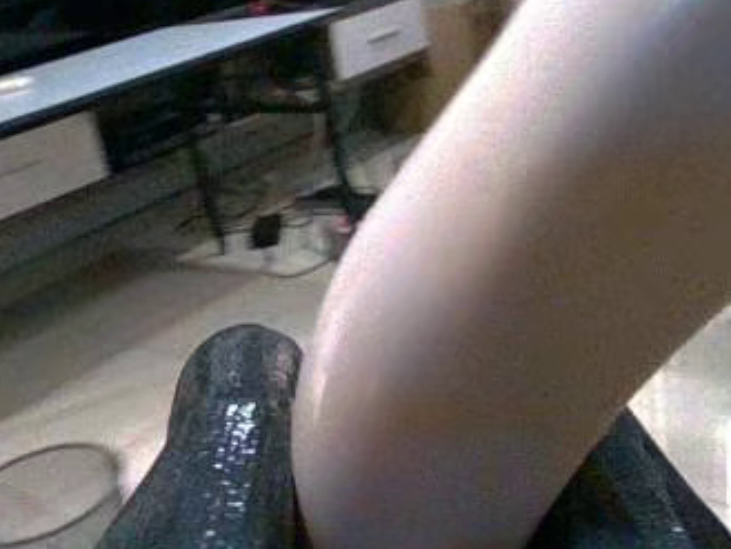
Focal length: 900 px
Estimate the distance between the camera and the surface at (572,494). I need it in millimeters. Reply in plain English.
It's 65 mm away.
I want to know how far the surface at (414,170) is from the camera. I need it in millimeters. Reply in plain English.
Close to 63 mm.
Where along the depth axis is the surface at (416,487), counting from the camera, in millimeters? Reply in plain English.
Maybe 61 mm.
How far into the scene is the surface at (554,434), counting from the camera, in millimeters? Reply in plain English.
Somewhere near 59 mm.
Please give distance of the surface at (427,416) from the surface at (554,434). I need it in millimeters. Reply in plain English.
Around 8 mm, point to point.
Guess how far the surface at (316,492) is from the lens. I need it in millimeters. Reply in plain English.
Roughly 65 mm.
What is the direct line distance between the surface at (414,170) and the surface at (416,487), in millimeters? Reply in plain English.
Estimated: 22 mm.
